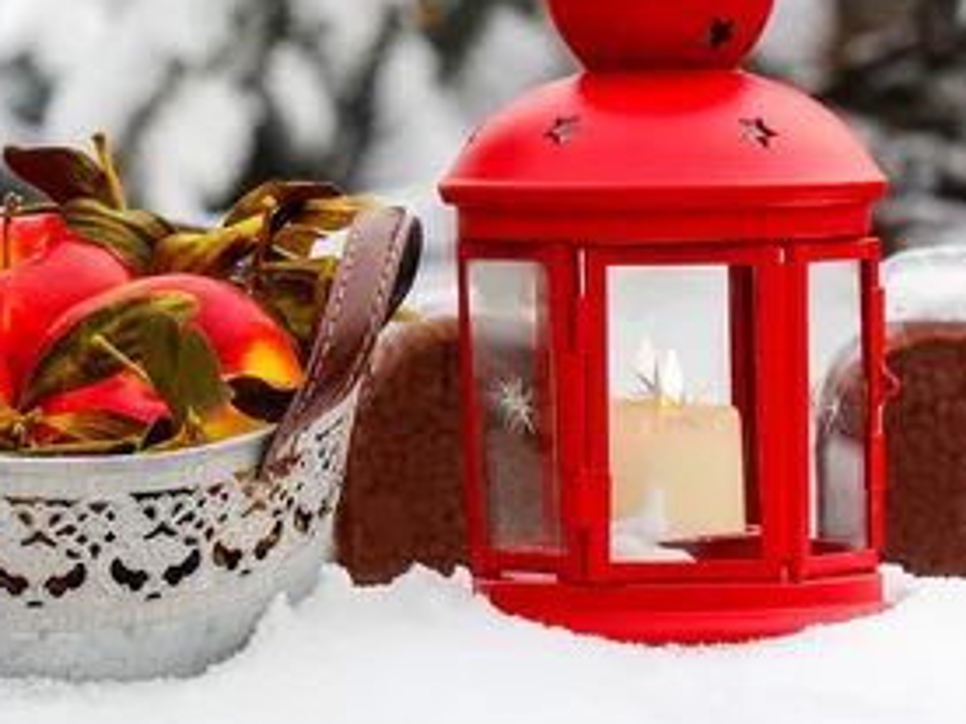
If I'm looking through this camera, how far away is the metal bucket?
A. 33.6 in B. 8.0 in C. 16.4 in D. 3.9 in
Answer:
A
Quick one: depth of the red lantern?
A. 37.3 in B. 17.4 in C. 8.1 in
Answer:
A
What is the depth value of the lit candle?
A. 148.1 in B. 74.3 in C. 37.3 in
Answer:
C
Distance, the lit candle at x=677, y=456 to the metal bucket at x=29, y=512?
A. 5.6 in B. 8.1 in
Answer:
B
The lantern roof at x=663, y=162 is how far from the camera?
A. 111.8 in B. 63.6 in C. 36.2 in
Answer:
C
What's the z-distance of the red apple at x=218, y=327 from the camera?
A. 24.2 in B. 35.1 in
Answer:
B
